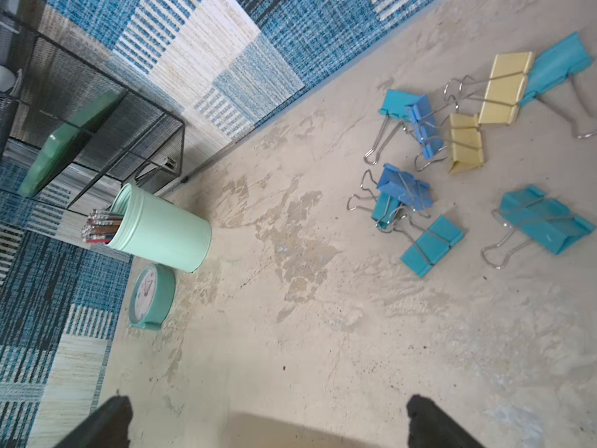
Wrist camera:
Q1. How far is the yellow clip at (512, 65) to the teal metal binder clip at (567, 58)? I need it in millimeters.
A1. 41

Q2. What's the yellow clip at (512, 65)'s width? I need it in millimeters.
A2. 29

